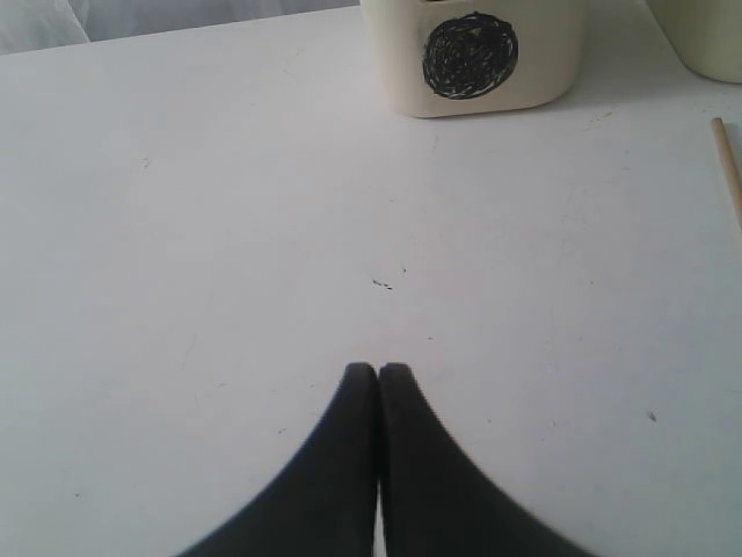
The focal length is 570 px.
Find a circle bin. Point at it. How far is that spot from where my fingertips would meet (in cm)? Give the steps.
Where the fingertips would meet: pixel (376, 404), depth ≈ 12.0 cm
Circle bin: pixel (471, 58), depth ≈ 38.9 cm
Ahead = object depth − fingertip depth = 38.9 − 12.0 = 26.9 cm
Right of the fingertips ≈ 6.8 cm
Down from the fingertips ≈ -16.3 cm
Distance = √(ahead² + right² + down²) = √(26.9² + 6.8² + (-16.3)²) = 32.2 cm
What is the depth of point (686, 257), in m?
0.303
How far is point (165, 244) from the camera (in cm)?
38.3
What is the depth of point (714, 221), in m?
0.320
